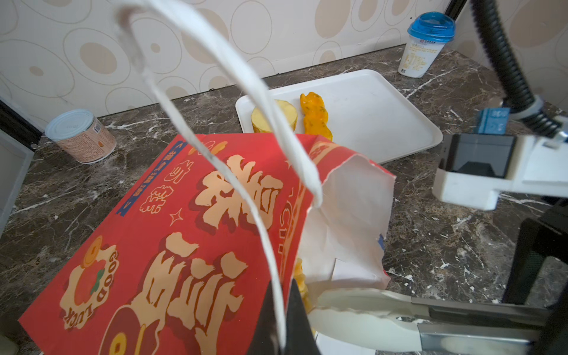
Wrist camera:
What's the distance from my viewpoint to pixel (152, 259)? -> 15.4 centimeters
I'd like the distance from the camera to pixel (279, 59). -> 56.0 centimeters
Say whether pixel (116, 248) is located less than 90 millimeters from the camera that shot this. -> no
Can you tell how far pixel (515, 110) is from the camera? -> 12.4 centimeters
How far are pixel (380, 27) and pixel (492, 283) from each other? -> 65.4 centimeters
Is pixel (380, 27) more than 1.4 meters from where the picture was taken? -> no
